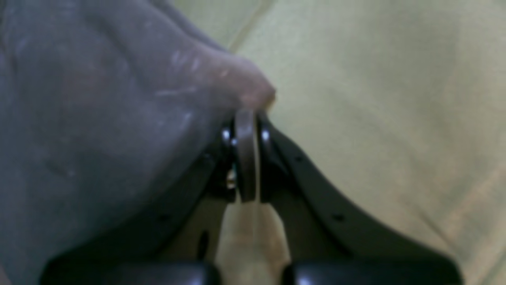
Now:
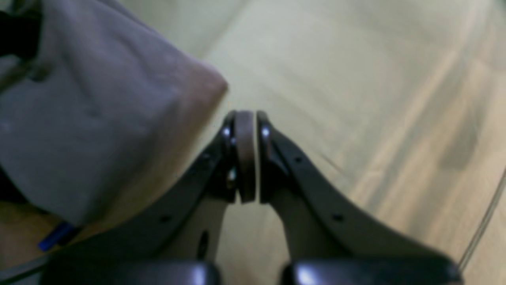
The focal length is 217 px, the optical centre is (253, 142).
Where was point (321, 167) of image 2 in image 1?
[417, 232]
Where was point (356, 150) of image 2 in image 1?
[483, 210]
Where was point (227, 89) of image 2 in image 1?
[269, 98]
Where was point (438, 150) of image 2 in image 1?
out of view
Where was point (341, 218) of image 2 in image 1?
on the gripper
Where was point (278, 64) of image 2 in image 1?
[356, 56]
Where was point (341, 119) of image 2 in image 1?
[462, 155]
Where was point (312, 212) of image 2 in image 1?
on the gripper
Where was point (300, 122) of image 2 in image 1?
[386, 156]
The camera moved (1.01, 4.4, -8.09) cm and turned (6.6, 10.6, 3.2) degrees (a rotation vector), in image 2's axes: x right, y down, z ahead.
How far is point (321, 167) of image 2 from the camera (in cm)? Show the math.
In image 1: (417, 232)
Lens distortion: small
Without the rotation = (417, 232) rotated by (-6.6, -10.6, -3.2) degrees = (372, 243)
Disparity in y = 243 - 167 = 76 px
Pixels from centre = 243 - 142 = 101 px
Depth = (focal length * move down - pixels from centre * move ahead) / disparity = (217 * 4.4 - 101 * (-8.09)) / 76 = (954.8 - (-817.09)) / 76 = 1771.89 / 76 = 23.3 cm
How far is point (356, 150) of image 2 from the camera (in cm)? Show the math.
In image 1: (483, 210)
Lens distortion: too large to triangulate
Depth by eye: about 23.7 cm
